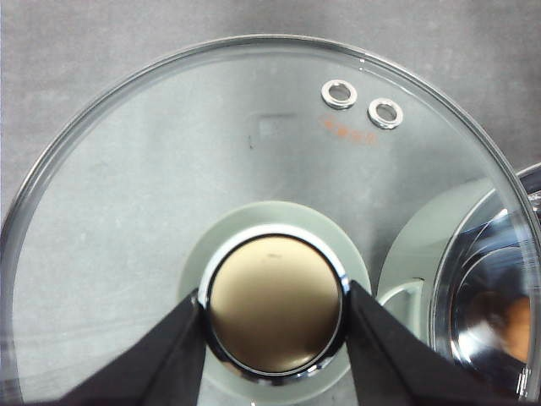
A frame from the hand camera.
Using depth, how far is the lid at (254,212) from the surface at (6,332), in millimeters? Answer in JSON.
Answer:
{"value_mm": 124}
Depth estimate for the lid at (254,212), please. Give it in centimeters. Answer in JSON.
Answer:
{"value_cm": 12.5}
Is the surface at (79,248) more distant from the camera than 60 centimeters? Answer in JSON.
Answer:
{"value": false}
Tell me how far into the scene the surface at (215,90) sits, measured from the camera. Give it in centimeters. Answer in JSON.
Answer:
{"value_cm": 38.5}
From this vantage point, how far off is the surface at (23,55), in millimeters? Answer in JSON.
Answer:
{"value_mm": 421}
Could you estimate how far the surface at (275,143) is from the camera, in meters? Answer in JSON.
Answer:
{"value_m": 0.410}
